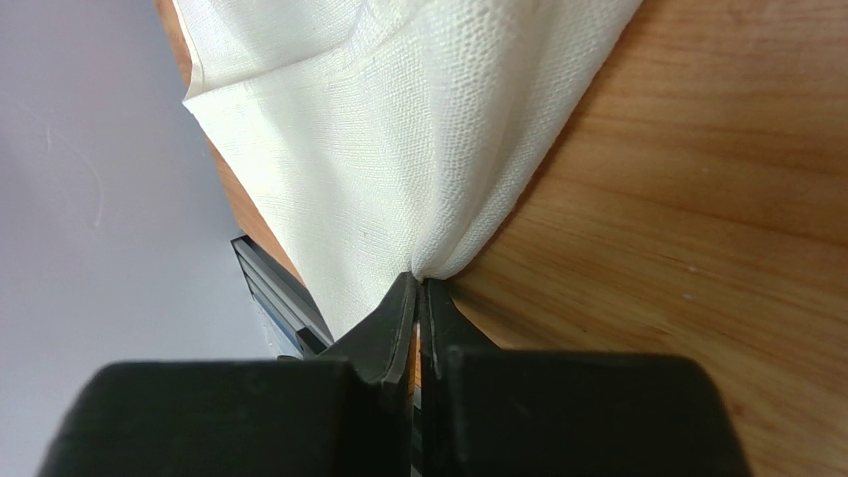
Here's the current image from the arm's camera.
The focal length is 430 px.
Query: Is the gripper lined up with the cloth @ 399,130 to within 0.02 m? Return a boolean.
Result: False
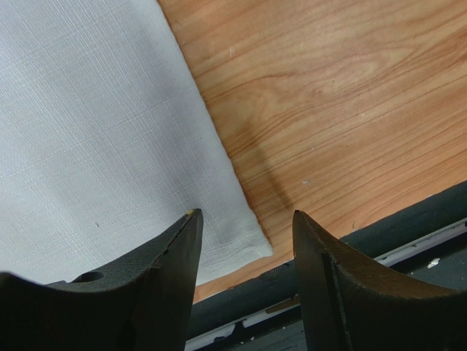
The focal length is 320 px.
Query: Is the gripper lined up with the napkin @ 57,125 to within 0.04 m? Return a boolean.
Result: False
